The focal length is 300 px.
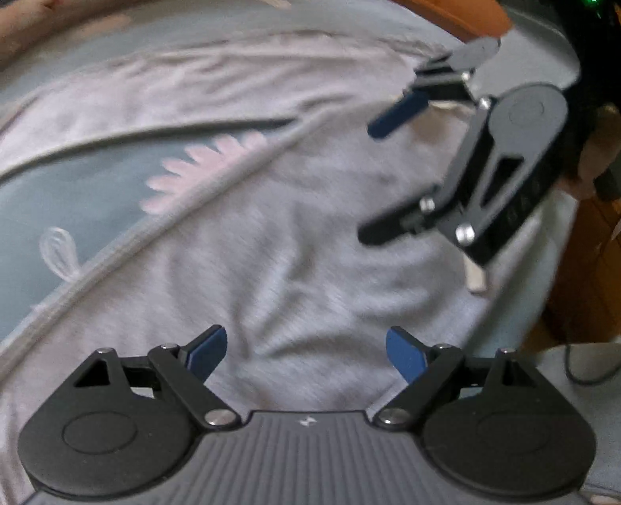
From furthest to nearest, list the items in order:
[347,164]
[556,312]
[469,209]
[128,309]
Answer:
[556,312]
[347,164]
[128,309]
[469,209]

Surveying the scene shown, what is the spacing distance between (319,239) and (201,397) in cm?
14.6

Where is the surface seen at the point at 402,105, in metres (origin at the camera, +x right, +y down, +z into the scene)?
(0.064, -0.102, 0.180)

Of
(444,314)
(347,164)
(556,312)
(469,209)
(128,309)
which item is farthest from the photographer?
(556,312)

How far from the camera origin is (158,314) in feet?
0.508

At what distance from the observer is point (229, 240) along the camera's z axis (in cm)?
18.8

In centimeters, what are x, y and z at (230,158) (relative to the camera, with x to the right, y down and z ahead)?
(-6.5, -7.6, 22.6)

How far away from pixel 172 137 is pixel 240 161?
0.074 meters

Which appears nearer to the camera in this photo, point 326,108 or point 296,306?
point 296,306

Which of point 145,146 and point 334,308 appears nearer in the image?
point 334,308

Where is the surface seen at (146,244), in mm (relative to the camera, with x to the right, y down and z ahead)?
(-108, -6, 174)

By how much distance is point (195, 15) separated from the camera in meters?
0.391

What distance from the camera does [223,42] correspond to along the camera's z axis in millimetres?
327

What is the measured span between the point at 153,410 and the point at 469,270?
0.228 metres

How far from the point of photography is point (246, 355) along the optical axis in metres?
0.155

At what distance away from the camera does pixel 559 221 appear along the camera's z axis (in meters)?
0.284

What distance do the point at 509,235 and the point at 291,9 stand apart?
24.56 inches

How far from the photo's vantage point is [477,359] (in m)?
0.085

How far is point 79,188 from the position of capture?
0.184 metres

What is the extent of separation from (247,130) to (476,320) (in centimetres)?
24.8

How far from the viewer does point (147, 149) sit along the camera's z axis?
21.6cm

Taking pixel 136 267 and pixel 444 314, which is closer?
pixel 136 267

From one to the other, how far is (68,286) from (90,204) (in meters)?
0.069
